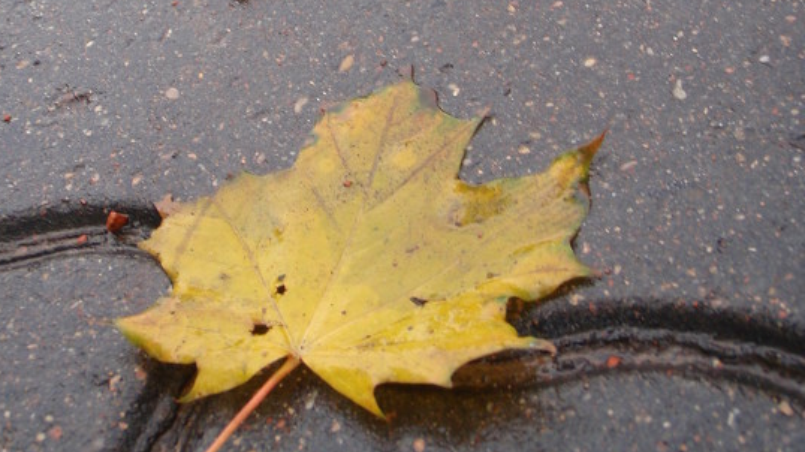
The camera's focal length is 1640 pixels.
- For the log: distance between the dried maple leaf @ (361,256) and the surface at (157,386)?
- 2.4 inches.
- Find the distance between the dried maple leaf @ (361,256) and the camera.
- 16.4 inches.
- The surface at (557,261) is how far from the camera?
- 16.1 inches.
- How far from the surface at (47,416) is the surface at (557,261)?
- 5.3 inches.
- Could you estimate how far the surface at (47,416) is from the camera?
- 16.3 inches.
